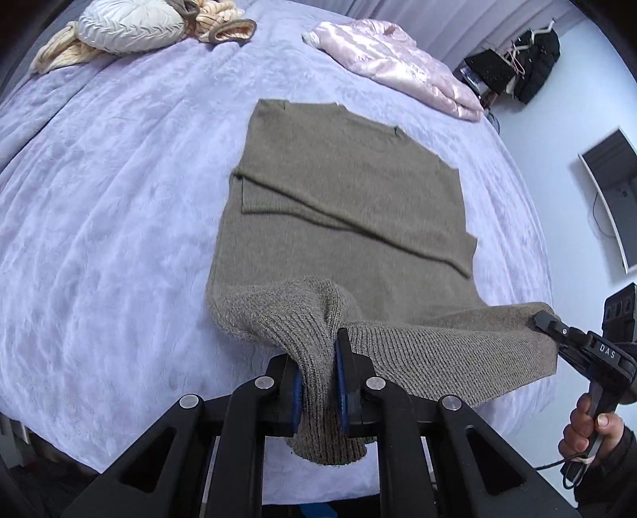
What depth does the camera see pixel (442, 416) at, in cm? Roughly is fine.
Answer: 6
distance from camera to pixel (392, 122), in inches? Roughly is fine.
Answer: 18
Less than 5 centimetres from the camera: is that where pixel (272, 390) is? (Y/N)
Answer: N
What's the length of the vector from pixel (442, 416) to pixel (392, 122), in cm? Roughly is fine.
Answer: 57
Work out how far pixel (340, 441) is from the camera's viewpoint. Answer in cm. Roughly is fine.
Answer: 8
